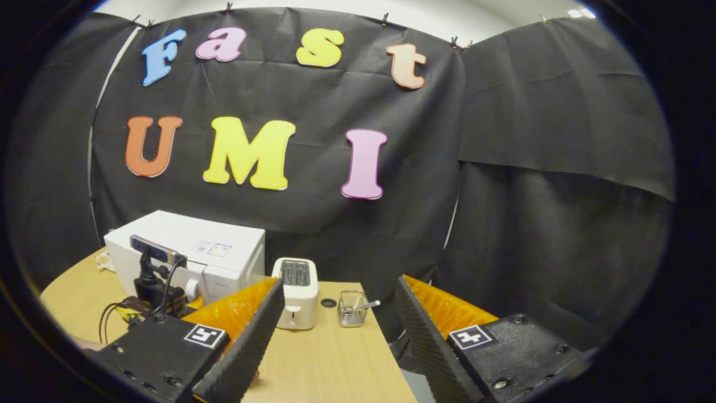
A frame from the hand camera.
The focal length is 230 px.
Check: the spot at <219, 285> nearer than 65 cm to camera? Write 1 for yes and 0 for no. 1
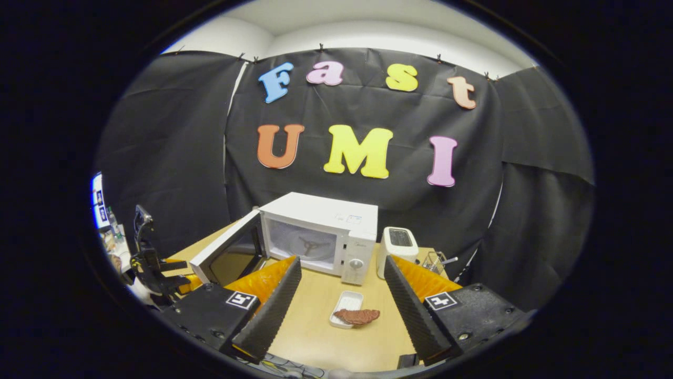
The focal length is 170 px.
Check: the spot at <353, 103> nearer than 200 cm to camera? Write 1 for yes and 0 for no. 1
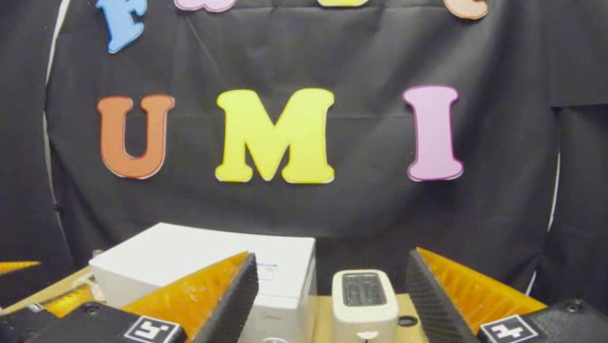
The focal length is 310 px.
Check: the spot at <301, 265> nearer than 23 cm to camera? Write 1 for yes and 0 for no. 0
